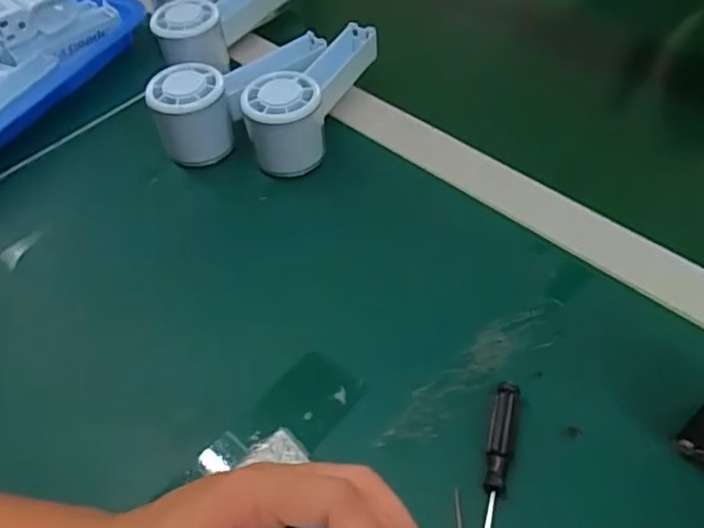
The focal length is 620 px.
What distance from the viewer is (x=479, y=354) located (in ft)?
1.196

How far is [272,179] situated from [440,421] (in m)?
0.224

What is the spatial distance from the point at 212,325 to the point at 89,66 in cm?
26.0

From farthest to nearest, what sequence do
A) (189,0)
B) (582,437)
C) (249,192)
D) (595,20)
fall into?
(595,20) → (189,0) → (249,192) → (582,437)

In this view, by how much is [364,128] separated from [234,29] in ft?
0.556

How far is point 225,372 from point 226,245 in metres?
0.105

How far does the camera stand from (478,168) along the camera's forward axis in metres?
0.471

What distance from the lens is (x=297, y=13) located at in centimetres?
63.6

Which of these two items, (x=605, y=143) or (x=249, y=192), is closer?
(x=249, y=192)

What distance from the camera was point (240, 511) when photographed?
24.1 centimetres

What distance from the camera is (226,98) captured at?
0.456 m

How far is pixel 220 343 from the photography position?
0.502 meters

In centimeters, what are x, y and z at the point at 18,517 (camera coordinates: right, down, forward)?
(-14.8, 11.3, 27.5)

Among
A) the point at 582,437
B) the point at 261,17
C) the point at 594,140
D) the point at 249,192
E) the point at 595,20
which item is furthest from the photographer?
the point at 594,140

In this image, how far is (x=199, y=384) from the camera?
1.653ft

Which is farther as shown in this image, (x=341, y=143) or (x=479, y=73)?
(x=479, y=73)

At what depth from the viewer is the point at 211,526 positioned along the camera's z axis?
9.41 inches

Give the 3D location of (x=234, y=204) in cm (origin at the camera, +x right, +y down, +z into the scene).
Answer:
(-9.0, -4.5, 47.4)

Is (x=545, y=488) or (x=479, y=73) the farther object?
(x=479, y=73)

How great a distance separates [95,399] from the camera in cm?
49.8

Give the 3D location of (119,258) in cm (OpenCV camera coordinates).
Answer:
(-18.3, -0.4, 48.7)

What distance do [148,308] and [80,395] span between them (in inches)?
3.47

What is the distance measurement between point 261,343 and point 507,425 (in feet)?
0.770
